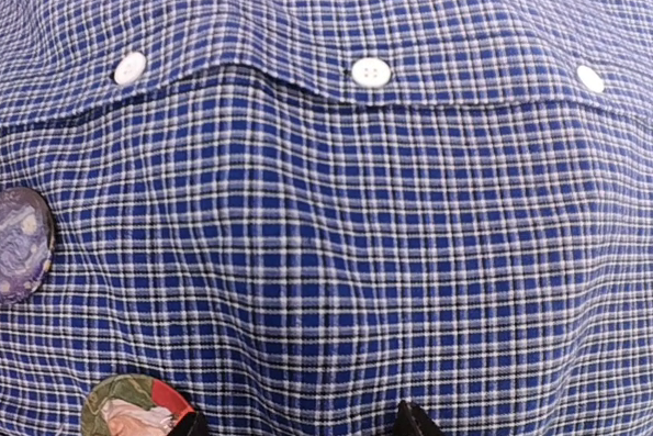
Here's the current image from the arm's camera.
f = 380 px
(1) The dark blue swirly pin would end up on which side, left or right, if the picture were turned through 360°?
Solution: left
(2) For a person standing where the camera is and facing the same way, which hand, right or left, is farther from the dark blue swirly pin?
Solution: right
